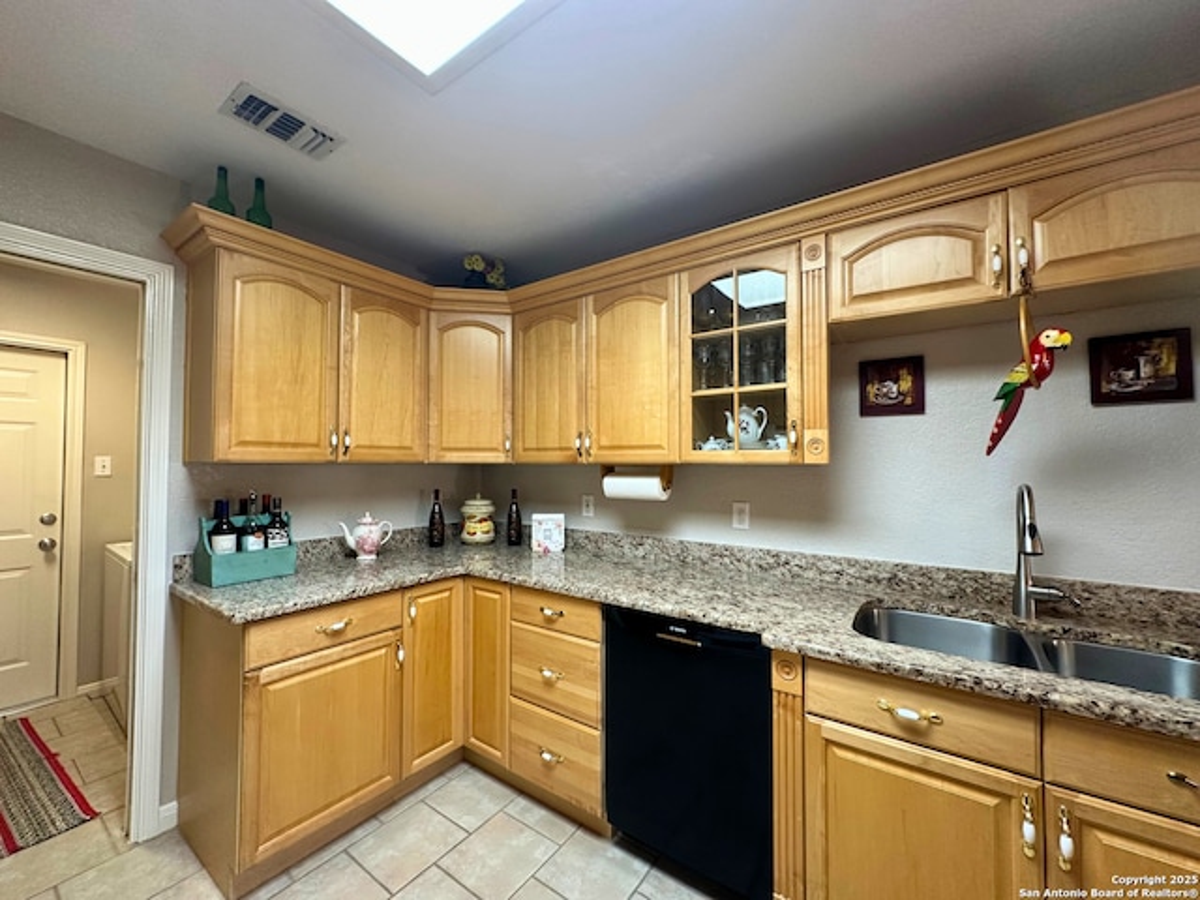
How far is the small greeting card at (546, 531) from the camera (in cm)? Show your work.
Opposite edges: (547, 513), (547, 554)
Physical size ~ 20.3 cm
Size in the image = 554 - 513 = 41 px
Focal length ~ 490 px
Depth = focal length * physical size / size in the image = 490 * 20.3 / 41 = 242.6 cm
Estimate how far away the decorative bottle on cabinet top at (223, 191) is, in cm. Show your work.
Opposite edges: (221, 165), (221, 212)
Physical size ~ 16.8 cm
Size in the image = 212 - 165 = 47 px
Depth = focal length * physical size / size in the image = 490 * 16.8 / 47 = 175.1 cm
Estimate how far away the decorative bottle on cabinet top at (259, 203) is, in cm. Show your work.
Opposite edges: (255, 177), (265, 228)
Physical size ~ 18.7 cm
Size in the image = sqrt((265 - 255)**2 + (228 - 177)**2) = 52 px
Depth = focal length * physical size / size in the image = 490 * 18.7 / 52 = 176.2 cm
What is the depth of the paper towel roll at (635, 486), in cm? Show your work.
Opposite edges: (601, 486), (669, 489)
Physical size ~ 29.1 cm
Size in the image = sqrt((669 - 601)**2 + (489 - 486)**2) = 68 px
Depth = focal length * physical size / size in the image = 490 * 29.1 / 68 = 209.7 cm
